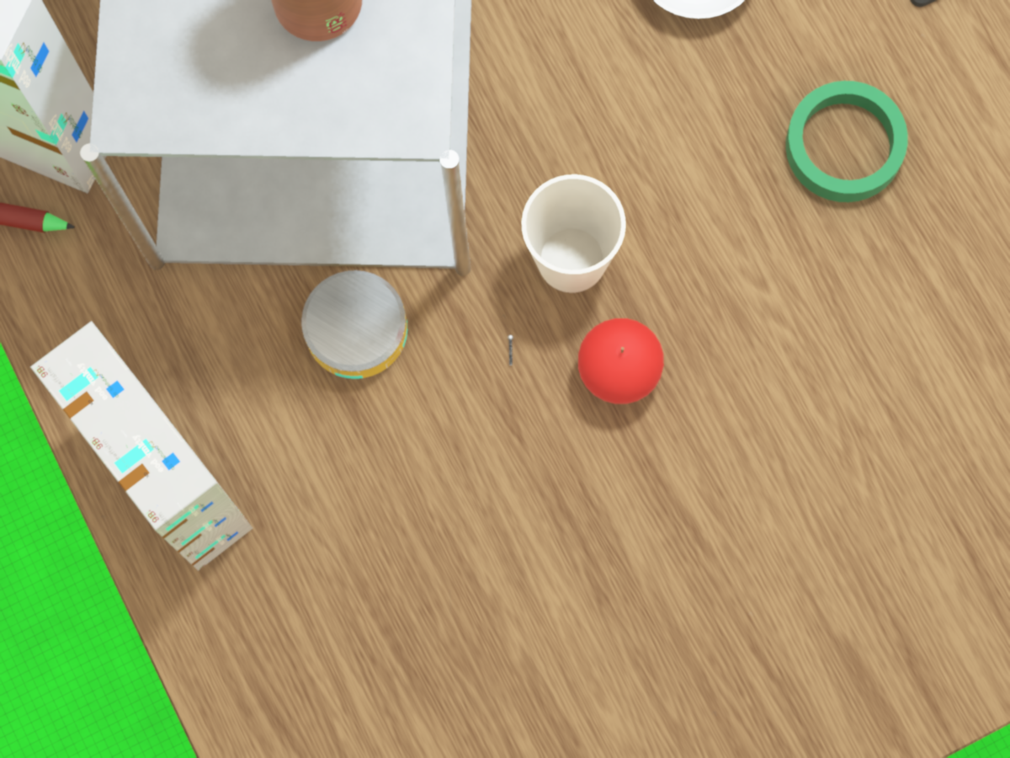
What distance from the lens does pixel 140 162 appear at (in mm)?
1853

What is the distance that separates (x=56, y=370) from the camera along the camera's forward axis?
160.2cm

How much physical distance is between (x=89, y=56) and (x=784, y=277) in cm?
62.2

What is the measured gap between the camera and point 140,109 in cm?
156.7

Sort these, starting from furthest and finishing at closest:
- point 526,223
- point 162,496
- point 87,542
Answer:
1. point 87,542
2. point 526,223
3. point 162,496

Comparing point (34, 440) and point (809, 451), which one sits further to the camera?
point (34, 440)

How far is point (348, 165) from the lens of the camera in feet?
6.044

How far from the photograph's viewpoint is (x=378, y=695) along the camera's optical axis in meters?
1.747

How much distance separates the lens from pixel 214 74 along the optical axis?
1.572 meters

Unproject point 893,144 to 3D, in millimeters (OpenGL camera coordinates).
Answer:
(323, 195, -1821)

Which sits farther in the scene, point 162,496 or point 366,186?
point 366,186

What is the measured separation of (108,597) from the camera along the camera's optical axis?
93.83 inches

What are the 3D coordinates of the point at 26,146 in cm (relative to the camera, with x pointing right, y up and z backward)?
(-38.8, 18.9, -177.4)

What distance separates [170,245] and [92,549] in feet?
2.176

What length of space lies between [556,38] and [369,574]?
486 mm

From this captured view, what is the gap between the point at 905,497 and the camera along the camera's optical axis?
177.7 centimetres

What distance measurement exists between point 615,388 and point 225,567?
1.139 feet
